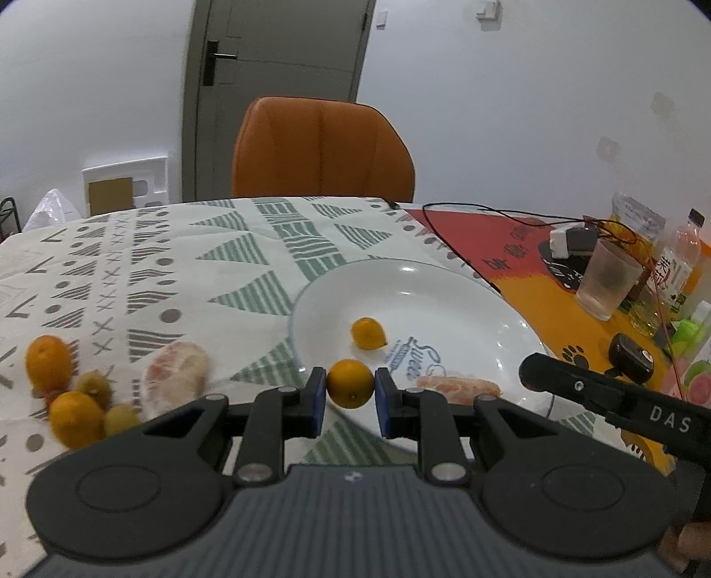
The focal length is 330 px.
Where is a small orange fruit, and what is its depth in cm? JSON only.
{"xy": [368, 333], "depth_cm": 24.6}
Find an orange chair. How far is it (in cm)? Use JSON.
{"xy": [322, 149], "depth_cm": 74.2}
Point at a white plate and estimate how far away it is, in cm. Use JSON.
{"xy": [449, 298], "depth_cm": 30.1}
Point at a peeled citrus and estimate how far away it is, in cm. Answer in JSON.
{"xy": [177, 374], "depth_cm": 18.9}
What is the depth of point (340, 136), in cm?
74.3
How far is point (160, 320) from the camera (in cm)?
23.6
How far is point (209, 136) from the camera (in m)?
1.332
